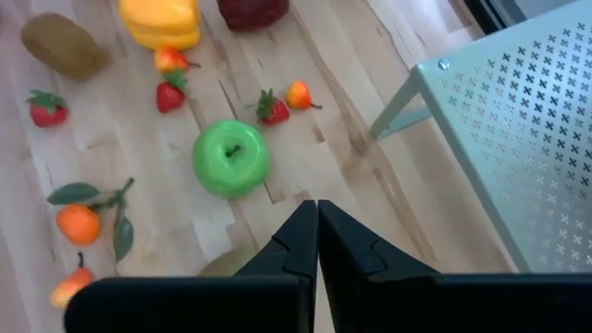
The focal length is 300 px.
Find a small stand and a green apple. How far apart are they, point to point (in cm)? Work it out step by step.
Small stand: pixel (518, 139), depth ≈ 22.7 cm
Green apple: pixel (230, 158), depth ≈ 28.1 cm
Gap across the image ≈ 23.0 cm
Depth gap = 28.1 − 22.7 = 5.4 cm
Distance = √(gap across the image² + depth gap²) = √(23.0² + 5.4²) = 23.6 cm
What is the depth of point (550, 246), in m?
0.21
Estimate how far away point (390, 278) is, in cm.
5.6
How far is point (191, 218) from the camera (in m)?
0.33
